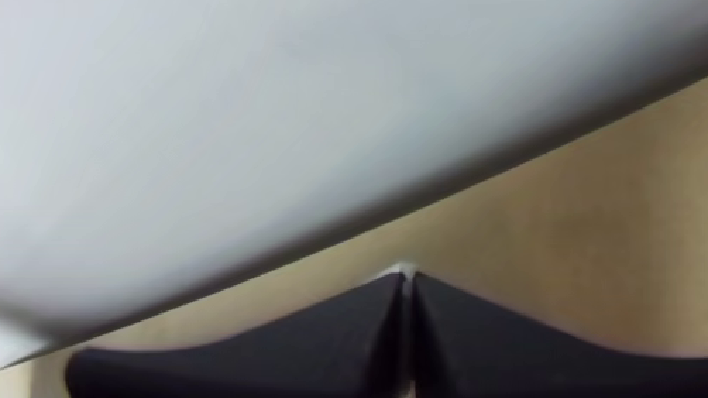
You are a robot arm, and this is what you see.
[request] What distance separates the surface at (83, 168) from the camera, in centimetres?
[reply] 22.6 cm.
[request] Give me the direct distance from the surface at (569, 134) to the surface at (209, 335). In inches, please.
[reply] 9.8 in.
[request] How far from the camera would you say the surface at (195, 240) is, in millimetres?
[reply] 296 mm.
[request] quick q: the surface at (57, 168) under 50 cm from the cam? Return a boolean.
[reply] True
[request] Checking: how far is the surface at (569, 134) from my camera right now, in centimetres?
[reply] 24.5 cm.
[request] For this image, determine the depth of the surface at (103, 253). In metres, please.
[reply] 0.300 m.
